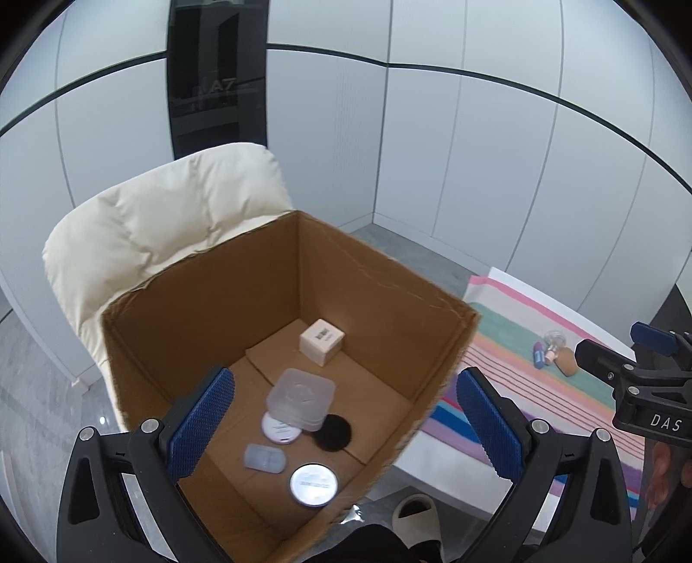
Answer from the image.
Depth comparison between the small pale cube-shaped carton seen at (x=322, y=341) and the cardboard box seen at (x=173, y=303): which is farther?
The small pale cube-shaped carton, by depth.
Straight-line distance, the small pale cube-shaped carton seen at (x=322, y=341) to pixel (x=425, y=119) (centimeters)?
Looks like 126.3cm.
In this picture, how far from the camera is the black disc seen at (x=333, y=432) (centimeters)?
That's 32.6cm.
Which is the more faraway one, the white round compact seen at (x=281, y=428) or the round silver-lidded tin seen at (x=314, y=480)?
The white round compact is more distant.
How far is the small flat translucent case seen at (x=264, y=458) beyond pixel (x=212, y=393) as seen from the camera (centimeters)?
By about 20.3cm.
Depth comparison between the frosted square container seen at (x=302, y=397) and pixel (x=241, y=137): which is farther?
The more distant is pixel (x=241, y=137).
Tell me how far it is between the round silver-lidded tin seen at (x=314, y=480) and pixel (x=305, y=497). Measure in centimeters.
Estimated: 2.3cm.
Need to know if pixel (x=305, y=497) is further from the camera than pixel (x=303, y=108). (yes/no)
no
